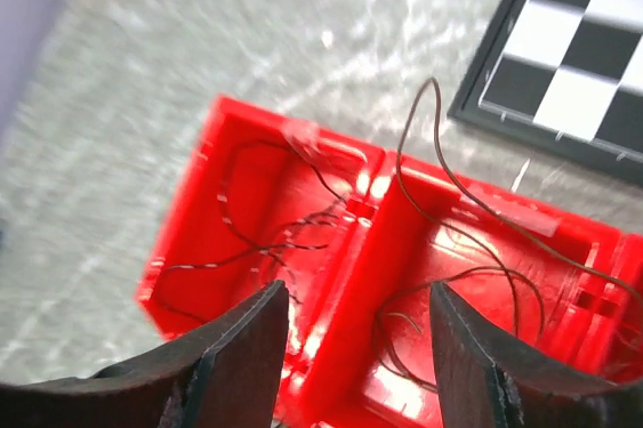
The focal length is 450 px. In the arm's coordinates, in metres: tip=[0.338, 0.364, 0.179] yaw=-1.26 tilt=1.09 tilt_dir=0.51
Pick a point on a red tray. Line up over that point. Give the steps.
Red tray: pixel (338, 395)
Where the gripper would land: (454, 305)
Error right in the image ≈ -0.070 m
Error up in the image ≈ -0.056 m
Image right, in the arm's axes = (cos(yaw), sin(yaw)) = (cos(-1.26), sin(-1.26)) = (0.306, -0.952)
Image up, in the arm's axes = (-sin(yaw), cos(yaw)) = (0.952, 0.306)
Move = error right · image right + error up · image up = -0.070 · (0.306, -0.952) + (-0.056) · (0.952, 0.306) = (-0.075, 0.050) m
New position = tip + move = (0.338, 0.364) + (-0.075, 0.050) = (0.263, 0.414) m
Length of the move = √((-0.075)² + 0.050²) = 0.090 m
Lined up already (within 0.02 m)? 0.090 ≥ 0.02, so no
